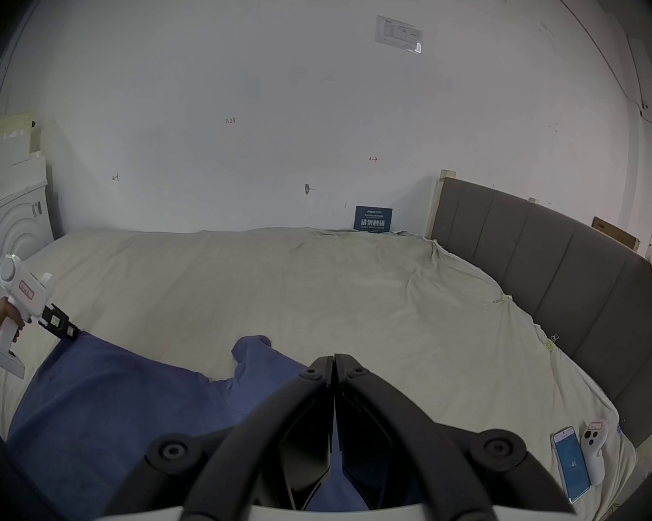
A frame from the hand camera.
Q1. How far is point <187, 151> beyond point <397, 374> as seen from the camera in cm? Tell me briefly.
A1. Around 45.1 cm deeper.

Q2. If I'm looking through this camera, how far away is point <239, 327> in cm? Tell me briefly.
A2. Roughly 41.2 cm from the viewpoint.

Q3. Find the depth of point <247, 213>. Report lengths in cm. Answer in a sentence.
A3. That's 94.7 cm.

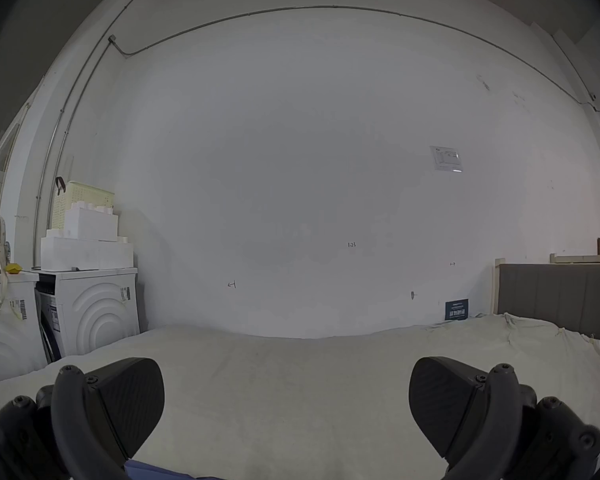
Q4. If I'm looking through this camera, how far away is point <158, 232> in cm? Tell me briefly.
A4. Roughly 122.3 cm from the viewpoint.

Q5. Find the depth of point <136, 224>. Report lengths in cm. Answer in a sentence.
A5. That's 123.9 cm.

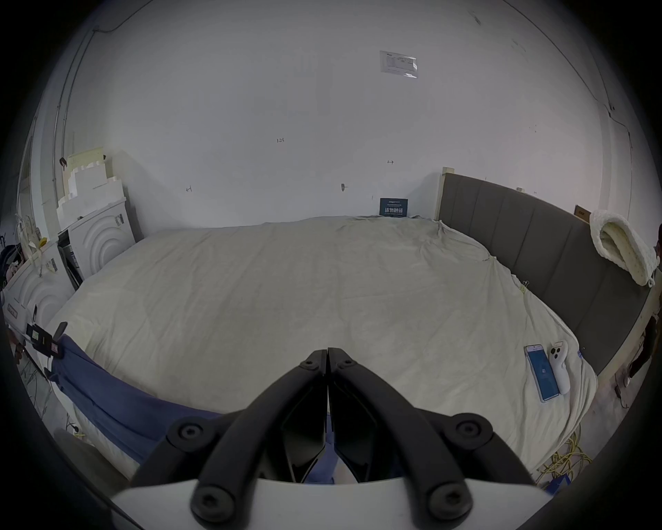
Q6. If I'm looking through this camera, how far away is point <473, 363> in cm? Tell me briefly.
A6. Roughly 29.3 cm from the viewpoint.

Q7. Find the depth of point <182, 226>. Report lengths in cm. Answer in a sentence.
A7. That's 110.9 cm.

